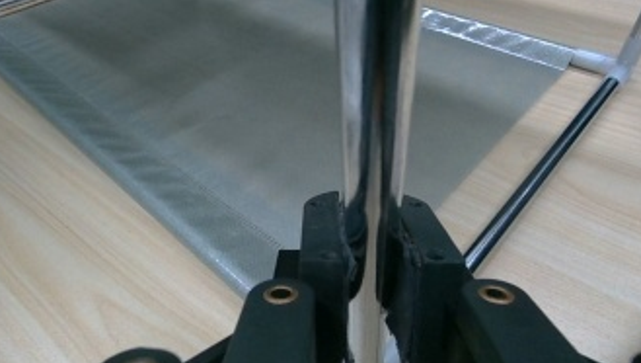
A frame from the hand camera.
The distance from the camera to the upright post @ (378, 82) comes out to 6.5 centimeters.
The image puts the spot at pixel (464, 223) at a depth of 19.7 centimeters.
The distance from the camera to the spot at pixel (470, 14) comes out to 35.2 centimeters.
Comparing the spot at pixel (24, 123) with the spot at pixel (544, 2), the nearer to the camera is the spot at pixel (24, 123).
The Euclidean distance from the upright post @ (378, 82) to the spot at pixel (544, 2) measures 37.0 centimeters.
